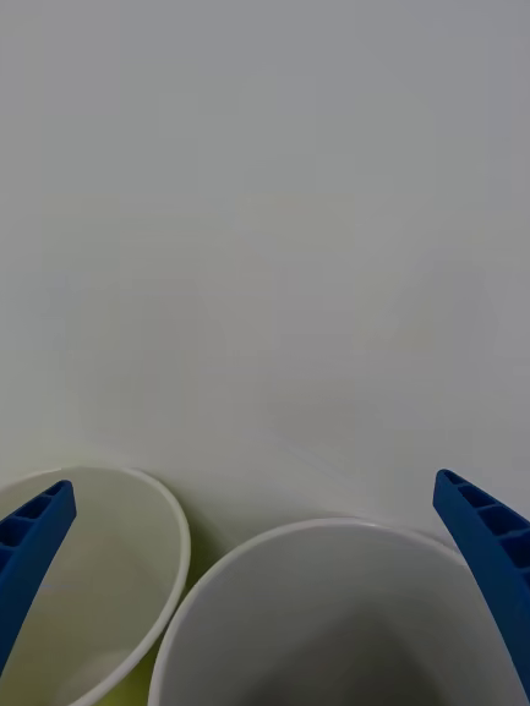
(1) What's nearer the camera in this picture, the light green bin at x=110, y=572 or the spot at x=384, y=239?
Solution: the spot at x=384, y=239
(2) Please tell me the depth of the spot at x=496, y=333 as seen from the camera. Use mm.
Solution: roughly 245 millimeters
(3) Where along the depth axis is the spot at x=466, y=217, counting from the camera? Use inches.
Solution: roughly 8.9 inches
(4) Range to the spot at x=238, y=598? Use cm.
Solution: roughly 32.0 centimeters
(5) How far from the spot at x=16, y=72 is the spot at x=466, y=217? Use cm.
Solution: roughly 28.1 centimeters
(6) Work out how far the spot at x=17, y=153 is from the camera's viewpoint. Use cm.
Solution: roughly 31.3 centimeters
